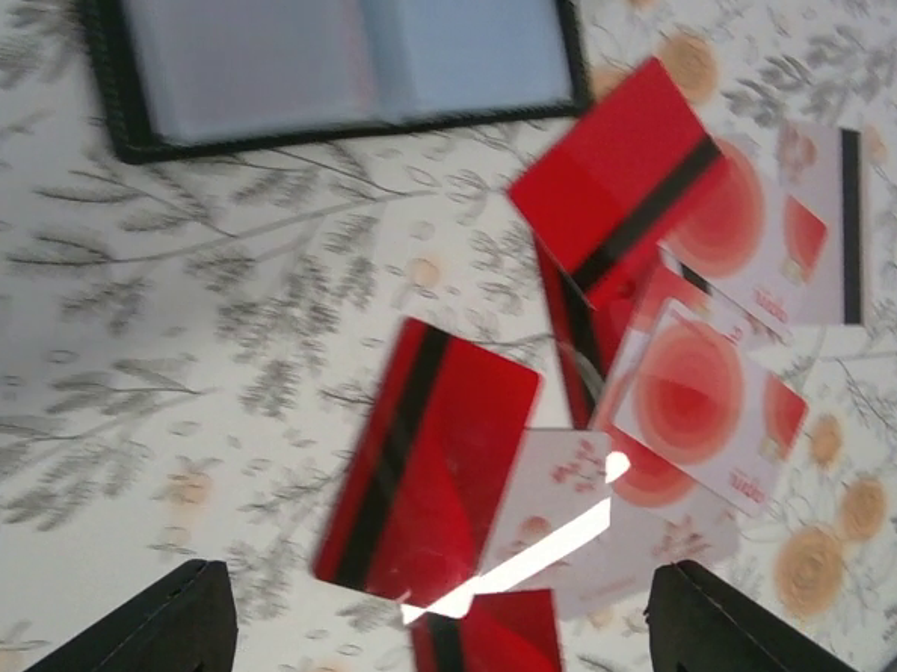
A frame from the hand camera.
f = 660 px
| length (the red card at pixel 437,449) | 8.5 cm |
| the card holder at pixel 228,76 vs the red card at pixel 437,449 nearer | The card holder |
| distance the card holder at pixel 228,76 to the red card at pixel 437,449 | 12.5 cm |
